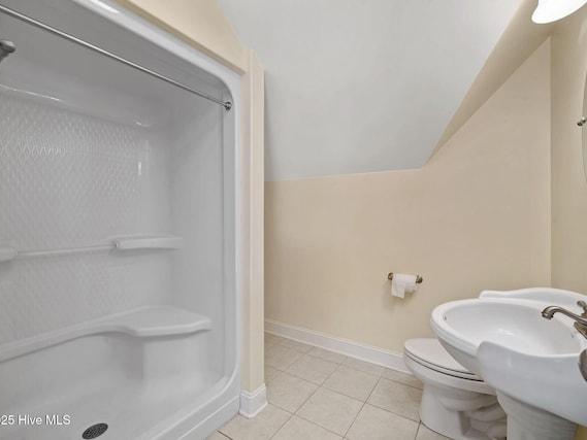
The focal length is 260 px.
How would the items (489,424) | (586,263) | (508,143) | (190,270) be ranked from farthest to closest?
(190,270) → (508,143) → (489,424) → (586,263)

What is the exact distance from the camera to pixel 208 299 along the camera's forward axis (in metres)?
1.65

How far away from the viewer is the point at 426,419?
1293 millimetres

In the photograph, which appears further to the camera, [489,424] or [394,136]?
[394,136]

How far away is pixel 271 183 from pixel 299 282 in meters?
0.94

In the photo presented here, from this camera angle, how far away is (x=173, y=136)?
1.97m

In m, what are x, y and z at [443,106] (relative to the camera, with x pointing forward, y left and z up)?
(1.37, -0.83, 0.62)

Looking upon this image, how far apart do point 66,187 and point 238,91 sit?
47.4 inches

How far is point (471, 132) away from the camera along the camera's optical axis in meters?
1.51

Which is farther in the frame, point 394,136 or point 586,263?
point 394,136

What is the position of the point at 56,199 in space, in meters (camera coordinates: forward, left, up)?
(1.59, 1.39, 0.12)

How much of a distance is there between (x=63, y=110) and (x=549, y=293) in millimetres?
2716

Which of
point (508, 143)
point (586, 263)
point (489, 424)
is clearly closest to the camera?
point (586, 263)

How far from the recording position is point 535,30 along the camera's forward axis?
120cm

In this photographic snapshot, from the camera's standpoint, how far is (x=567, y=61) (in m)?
1.11

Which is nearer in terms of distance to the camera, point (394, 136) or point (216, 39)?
point (216, 39)

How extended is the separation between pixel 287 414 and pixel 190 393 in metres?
0.58

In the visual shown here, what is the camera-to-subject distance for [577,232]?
1.04 metres

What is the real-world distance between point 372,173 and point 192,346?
1681mm

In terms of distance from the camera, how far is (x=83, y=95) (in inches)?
66.2

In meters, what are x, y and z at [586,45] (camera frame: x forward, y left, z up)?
(0.95, -1.15, 0.68)

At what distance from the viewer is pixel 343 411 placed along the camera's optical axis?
4.68 feet

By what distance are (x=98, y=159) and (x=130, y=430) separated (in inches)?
62.4
